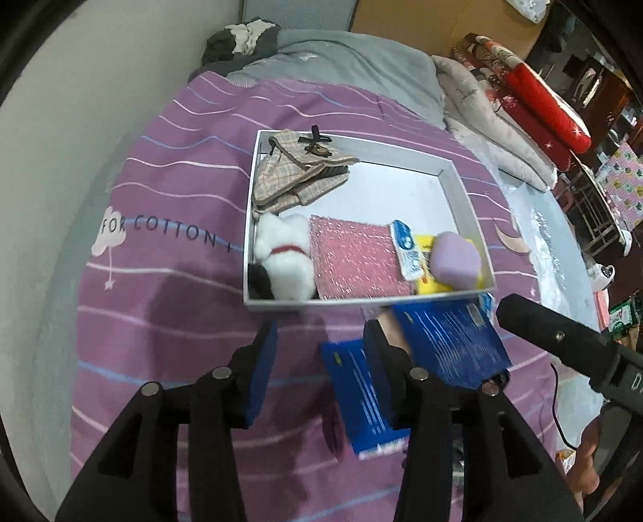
[request] how far away is point (177,160) from the camera in this shot
[centimeters]
[reply] 21.4 cm
[request] Depth reading at point (352,395) in centimeters?
[reply] 15.1 cm
[request] Where along the depth axis is point (314,163), counting from the camera in centimeters?
[reply] 22.1 cm
[request] Find the depth of point (433,260). [centimeters]
[reply] 23.4 cm
[request] the camera and point (176,138) more than 10 cm apart? True or false?
[reply] true
[request] Find the distance between point (236,198) and the camera. [centimeters]
[reply] 22.4 cm
[request] Depth reading at point (295,423) in centimeters?
[reply] 15.7 cm
